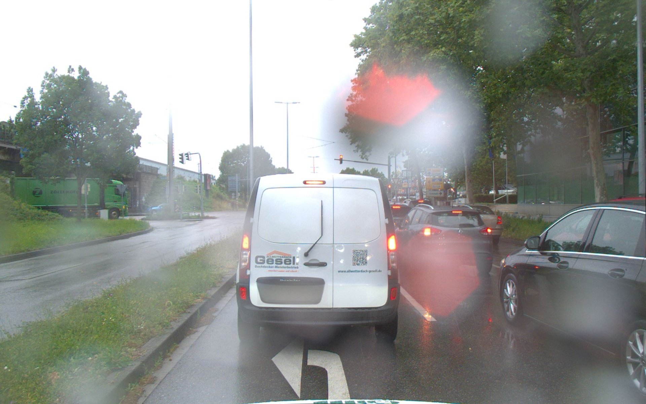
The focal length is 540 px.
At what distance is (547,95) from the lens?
17.9 metres

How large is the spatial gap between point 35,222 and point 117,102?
7778 mm

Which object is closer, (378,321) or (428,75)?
(378,321)

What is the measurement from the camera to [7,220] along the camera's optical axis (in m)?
28.4

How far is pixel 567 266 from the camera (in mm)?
5490

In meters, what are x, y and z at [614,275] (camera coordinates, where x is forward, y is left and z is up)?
(4.68, -2.47, -0.63)

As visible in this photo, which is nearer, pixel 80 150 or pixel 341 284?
pixel 341 284

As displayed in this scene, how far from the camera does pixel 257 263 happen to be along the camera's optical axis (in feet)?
18.0

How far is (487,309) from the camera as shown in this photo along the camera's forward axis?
441 inches

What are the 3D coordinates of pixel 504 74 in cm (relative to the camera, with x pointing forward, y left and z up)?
(2145, -695, 465)

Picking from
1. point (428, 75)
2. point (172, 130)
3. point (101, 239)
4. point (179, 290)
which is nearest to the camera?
point (179, 290)

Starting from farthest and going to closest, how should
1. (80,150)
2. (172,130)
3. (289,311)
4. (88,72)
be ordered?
1. (172,130)
2. (80,150)
3. (88,72)
4. (289,311)

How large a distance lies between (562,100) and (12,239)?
821 inches

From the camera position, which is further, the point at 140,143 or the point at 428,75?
the point at 140,143

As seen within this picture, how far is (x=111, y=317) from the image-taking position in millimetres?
5999

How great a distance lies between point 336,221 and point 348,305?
81cm

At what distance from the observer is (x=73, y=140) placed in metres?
34.5

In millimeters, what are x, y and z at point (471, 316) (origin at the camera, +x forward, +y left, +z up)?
(11259, -2969, -2325)

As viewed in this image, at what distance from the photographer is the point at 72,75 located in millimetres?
31436

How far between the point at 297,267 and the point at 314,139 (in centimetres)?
124

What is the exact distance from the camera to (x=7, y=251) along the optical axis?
17.6 m

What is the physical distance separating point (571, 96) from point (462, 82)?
358cm

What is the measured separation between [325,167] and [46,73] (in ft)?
103
